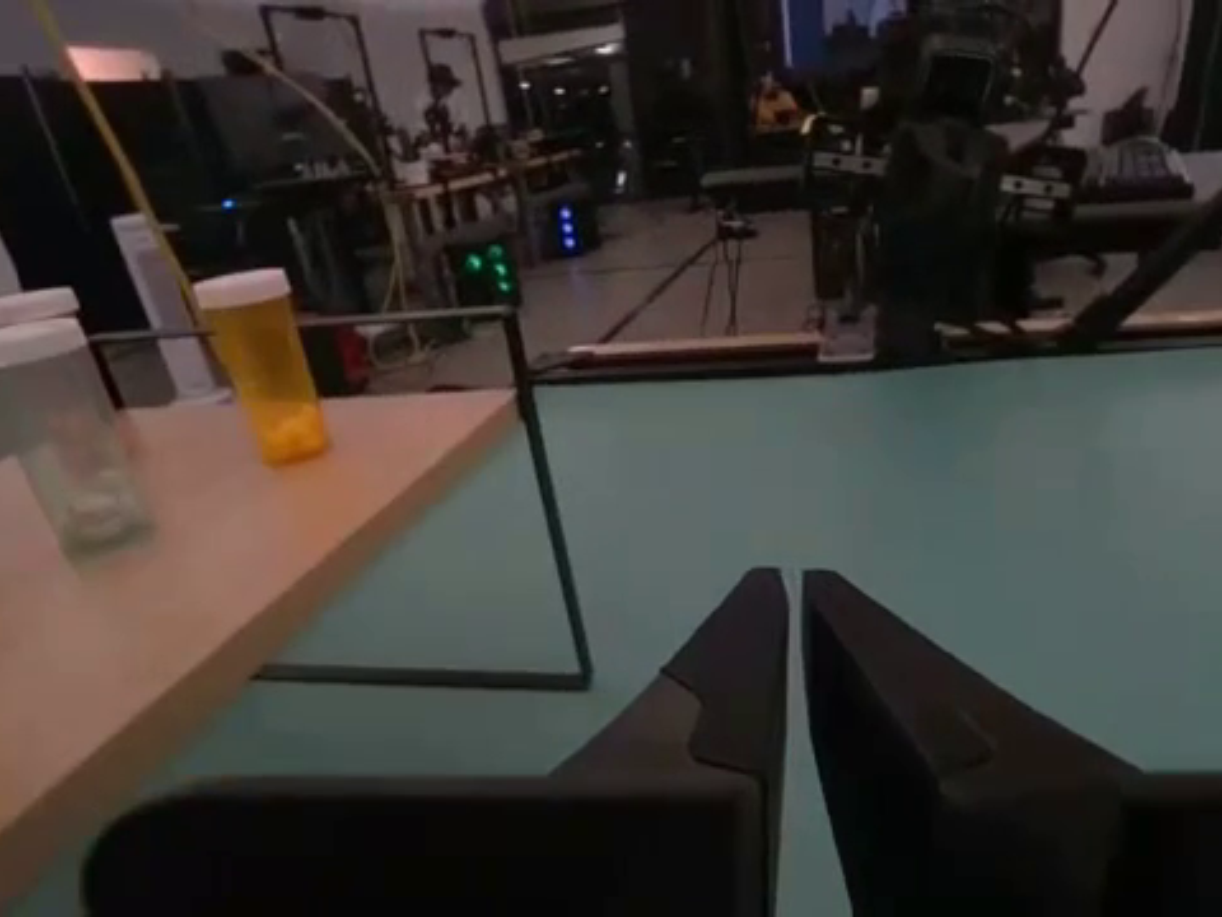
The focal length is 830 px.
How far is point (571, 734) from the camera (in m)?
0.354
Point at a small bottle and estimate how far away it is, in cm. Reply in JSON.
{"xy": [29, 360], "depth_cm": 21.0}
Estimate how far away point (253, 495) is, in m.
0.261
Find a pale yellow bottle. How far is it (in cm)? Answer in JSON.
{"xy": [243, 301], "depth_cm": 26.0}
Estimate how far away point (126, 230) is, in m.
4.151
